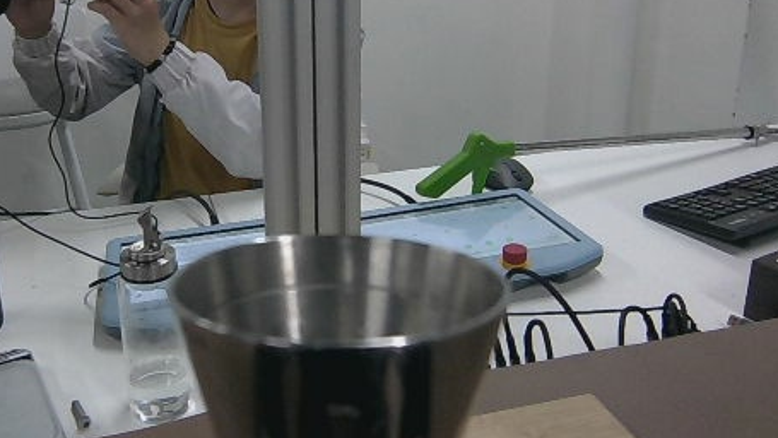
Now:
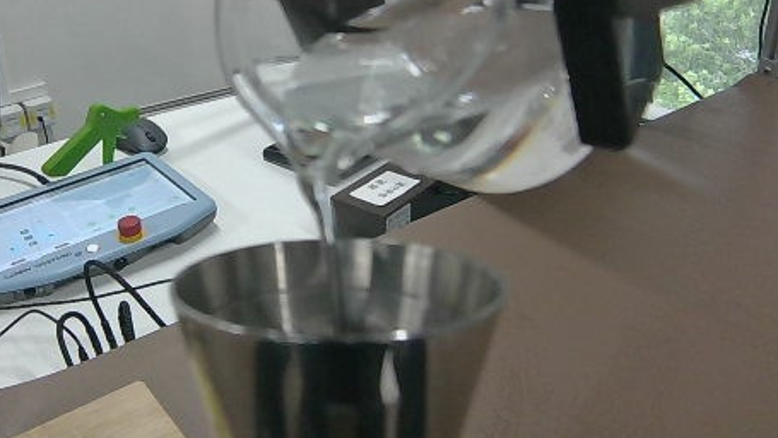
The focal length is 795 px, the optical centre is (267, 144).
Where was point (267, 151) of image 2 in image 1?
[649, 209]
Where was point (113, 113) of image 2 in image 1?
[492, 144]
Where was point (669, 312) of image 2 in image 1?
out of view
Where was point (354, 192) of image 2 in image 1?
out of view
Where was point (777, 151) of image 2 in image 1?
out of view
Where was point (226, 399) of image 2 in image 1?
on the gripper
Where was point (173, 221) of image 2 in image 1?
[556, 258]
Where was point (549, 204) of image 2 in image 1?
out of view
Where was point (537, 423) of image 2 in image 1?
out of view
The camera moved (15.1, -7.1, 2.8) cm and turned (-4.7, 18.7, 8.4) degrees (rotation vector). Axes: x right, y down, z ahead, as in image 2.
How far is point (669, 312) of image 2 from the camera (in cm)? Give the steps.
Same point in image 1: out of view, so can't triangulate
Estimated depth ≈ 66.0 cm
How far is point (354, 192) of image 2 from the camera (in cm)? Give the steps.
Same point in image 1: out of view, so can't triangulate
Estimated depth ≈ 95.9 cm
